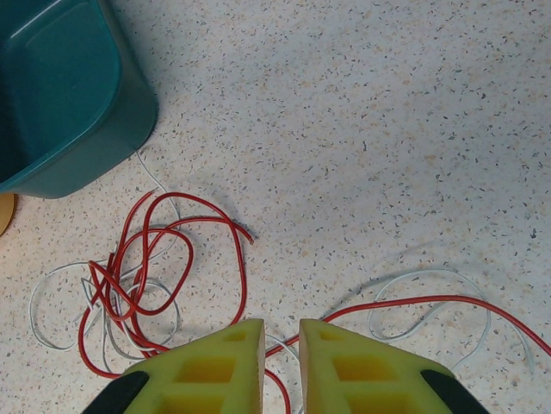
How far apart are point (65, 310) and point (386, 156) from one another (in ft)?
0.94

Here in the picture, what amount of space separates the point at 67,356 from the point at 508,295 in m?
0.33

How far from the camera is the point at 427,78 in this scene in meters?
0.24

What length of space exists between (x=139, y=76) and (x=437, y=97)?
23.5 cm

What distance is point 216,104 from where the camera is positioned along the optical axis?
0.29m

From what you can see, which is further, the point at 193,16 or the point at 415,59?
the point at 193,16

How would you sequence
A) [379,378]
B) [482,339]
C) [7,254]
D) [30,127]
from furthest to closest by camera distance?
1. [30,127]
2. [7,254]
3. [482,339]
4. [379,378]

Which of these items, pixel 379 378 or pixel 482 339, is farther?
pixel 482 339

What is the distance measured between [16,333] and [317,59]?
0.35 metres

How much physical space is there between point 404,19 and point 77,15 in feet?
1.08

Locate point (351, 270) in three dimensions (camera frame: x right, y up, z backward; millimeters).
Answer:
(51, -41, -229)

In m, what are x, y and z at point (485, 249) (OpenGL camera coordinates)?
(0.131, -0.025, -0.210)

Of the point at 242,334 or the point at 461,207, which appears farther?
the point at 461,207

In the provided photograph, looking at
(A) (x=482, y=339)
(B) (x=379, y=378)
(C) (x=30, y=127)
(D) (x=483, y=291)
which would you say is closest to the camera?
(B) (x=379, y=378)

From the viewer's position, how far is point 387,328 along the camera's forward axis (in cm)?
21.5

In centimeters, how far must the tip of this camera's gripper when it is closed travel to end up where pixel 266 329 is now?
15.1

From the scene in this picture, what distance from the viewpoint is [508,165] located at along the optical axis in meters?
0.22

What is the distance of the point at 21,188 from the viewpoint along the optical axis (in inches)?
9.95

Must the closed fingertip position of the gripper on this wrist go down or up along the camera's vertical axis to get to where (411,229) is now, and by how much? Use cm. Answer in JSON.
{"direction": "up", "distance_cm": 2.2}

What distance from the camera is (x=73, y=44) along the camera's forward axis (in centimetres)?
34.5

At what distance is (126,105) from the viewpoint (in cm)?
24.9

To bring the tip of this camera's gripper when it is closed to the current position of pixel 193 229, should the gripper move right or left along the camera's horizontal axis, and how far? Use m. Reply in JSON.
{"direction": "left", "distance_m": 0.068}

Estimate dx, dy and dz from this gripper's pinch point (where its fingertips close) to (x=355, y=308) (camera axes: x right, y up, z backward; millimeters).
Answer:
(46, -25, -111)

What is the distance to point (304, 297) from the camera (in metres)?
0.23

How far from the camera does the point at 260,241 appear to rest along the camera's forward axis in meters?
0.25

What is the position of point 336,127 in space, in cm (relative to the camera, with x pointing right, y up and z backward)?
(4.5, 6.3, -25.4)

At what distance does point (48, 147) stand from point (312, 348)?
351 mm
